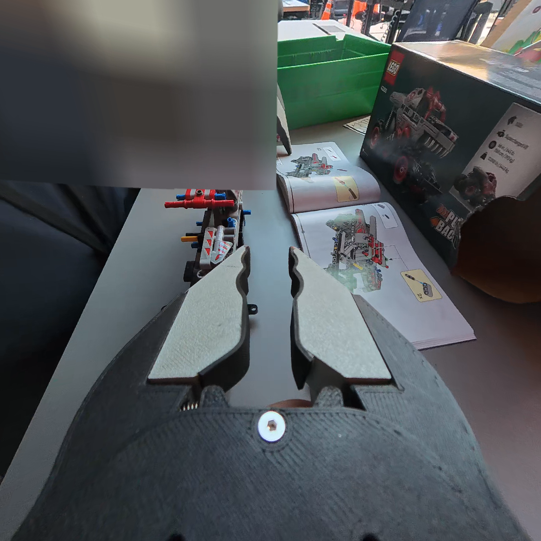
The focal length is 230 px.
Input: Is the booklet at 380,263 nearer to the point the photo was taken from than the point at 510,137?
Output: no
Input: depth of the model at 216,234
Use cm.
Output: 18.5 cm
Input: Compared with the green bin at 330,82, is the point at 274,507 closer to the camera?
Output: yes
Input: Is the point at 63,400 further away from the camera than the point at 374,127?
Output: no
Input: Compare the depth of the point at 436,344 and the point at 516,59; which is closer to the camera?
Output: the point at 436,344
